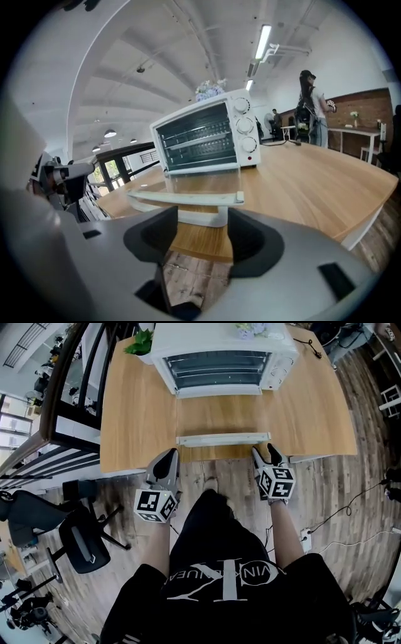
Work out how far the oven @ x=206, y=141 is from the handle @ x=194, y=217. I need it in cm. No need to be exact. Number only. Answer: 27
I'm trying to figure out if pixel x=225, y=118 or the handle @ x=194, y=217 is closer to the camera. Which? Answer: handle @ x=194, y=217
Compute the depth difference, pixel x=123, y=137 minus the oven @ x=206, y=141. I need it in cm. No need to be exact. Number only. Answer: 527
